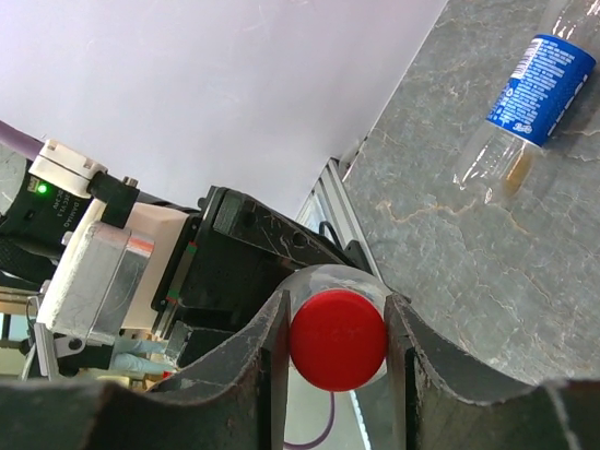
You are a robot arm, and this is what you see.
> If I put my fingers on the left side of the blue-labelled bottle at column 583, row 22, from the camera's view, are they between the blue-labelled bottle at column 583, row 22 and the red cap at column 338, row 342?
Yes
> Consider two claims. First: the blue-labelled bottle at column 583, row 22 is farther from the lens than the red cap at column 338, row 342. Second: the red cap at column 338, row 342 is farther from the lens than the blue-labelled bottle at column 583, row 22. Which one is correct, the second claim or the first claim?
The first claim
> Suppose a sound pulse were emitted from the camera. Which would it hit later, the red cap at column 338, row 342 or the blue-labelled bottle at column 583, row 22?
The blue-labelled bottle
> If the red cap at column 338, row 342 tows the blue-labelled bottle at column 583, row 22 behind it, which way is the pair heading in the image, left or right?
Left
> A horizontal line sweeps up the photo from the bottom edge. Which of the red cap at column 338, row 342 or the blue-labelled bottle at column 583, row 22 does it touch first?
The red cap
